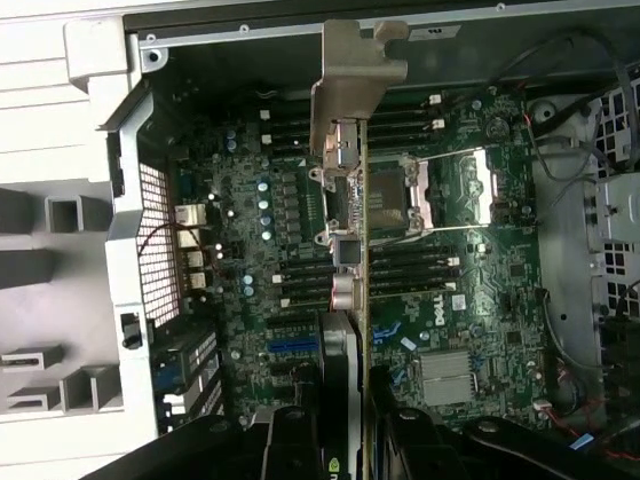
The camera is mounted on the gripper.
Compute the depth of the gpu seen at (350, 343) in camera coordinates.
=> I'd say 13.9 cm.
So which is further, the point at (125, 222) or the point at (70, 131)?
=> That's the point at (70, 131).
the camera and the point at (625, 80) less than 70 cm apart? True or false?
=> true
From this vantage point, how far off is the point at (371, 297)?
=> Estimated at 38.9 cm.
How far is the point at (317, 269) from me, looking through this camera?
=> It's roughly 38.5 cm from the lens.
